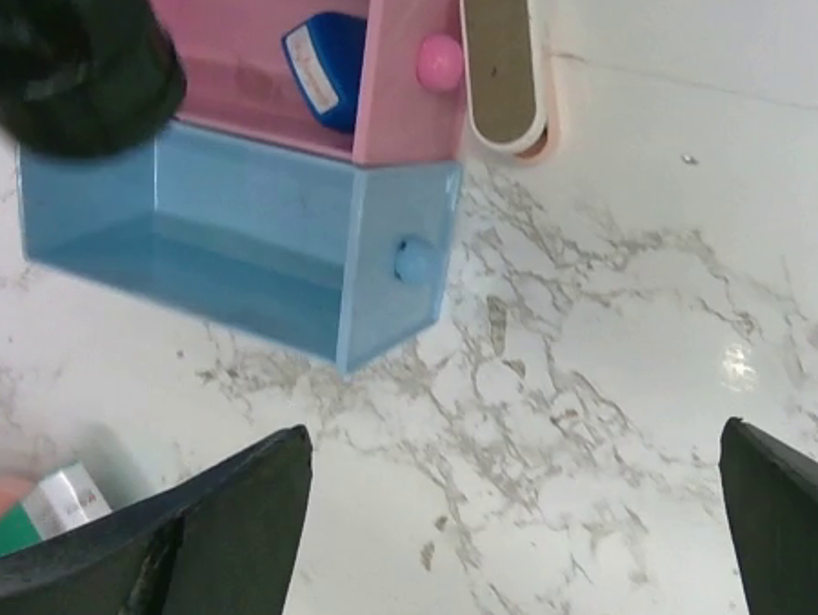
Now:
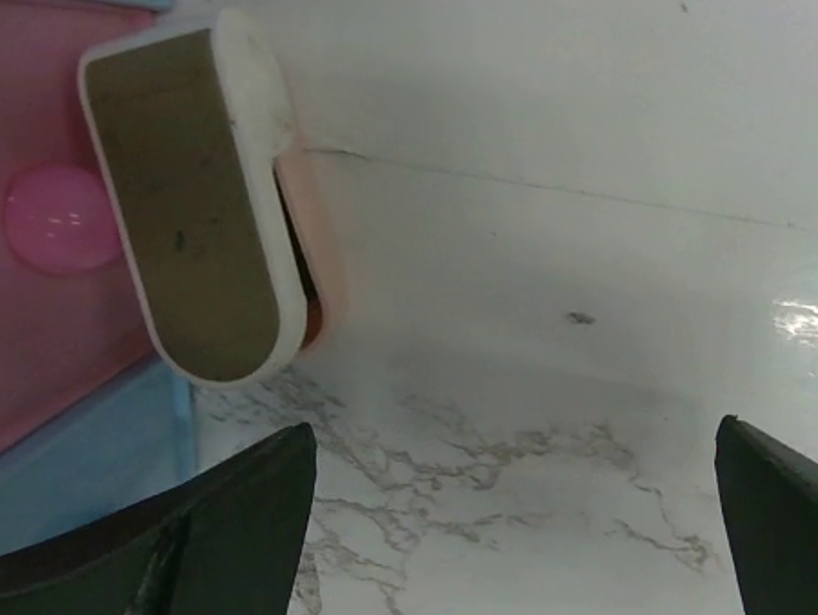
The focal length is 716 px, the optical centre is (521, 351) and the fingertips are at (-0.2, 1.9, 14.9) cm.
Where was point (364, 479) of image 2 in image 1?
[547, 259]
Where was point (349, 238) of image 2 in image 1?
[565, 106]
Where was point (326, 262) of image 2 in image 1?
[552, 118]
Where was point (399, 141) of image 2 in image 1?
[603, 52]
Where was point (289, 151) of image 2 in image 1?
[545, 52]
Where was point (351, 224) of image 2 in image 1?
[568, 99]
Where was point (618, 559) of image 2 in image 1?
[696, 328]
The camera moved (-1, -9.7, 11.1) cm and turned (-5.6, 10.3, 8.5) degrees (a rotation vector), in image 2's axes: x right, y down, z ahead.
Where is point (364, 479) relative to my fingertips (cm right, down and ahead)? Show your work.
Match in image 1: (547, 259)
Lens distortion: small
With the camera's turn undone = (547, 259) rotated by (5.6, -10.3, -8.5) degrees = (398, 192)
Shift in y = 192 - 479 = -287 px
Pixels from centre = 192 - 351 = -159 px
Depth = (focal length * move down - pixels from centre * move ahead) / shift = (716 * (-9.7) - (-159) * 11.1) / (-287) = (-6945.2 - (-1764.9)) / (-287) = -5180.3 / (-287) = 18.0 cm
Right of the camera = (x - centre x) * depth / focal length = (364 - 521) * 18.0 / 716 = -3.9 cm
Down from the camera = (y - centre y) * depth / focal length = (479 - 351) * 18.0 / 716 = 3.2 cm
From the fingertips = (right, down, depth) - fingertips = (-3.9, 3.2, 18.0) - (-0.2, 1.9, 14.9) = (-3.7, 1.3, 3.1) cm
Between the fingers? no
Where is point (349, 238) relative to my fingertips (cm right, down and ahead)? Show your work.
Match in image 1: (565, 106)
Lens distortion: small
With the camera's turn undone = (565, 106) rotated by (5.6, -10.3, -8.5) degrees = (391, 28)
Shift in y = 28 - 238 = -210 px
Pixels from centre = 28 - 351 = -323 px
Depth = (focal length * move down - pixels from centre * move ahead) / shift = (716 * (-9.7) - (-323) * 11.1) / (-210) = (-6945.2 - (-3585.3)) / (-210) = -3359.9 / (-210) = 16.0 cm
Right of the camera = (x - centre x) * depth / focal length = (349 - 521) * 16.0 / 716 = -3.8 cm
Down from the camera = (y - centre y) * depth / focal length = (238 - 351) * 16.0 / 716 = -2.5 cm
From the fingertips = (right, down, depth) - fingertips = (-3.8, -2.5, 16.0) - (-0.2, 1.9, 14.9) = (-3.6, -4.4, 1.1) cm
Between the fingers? no
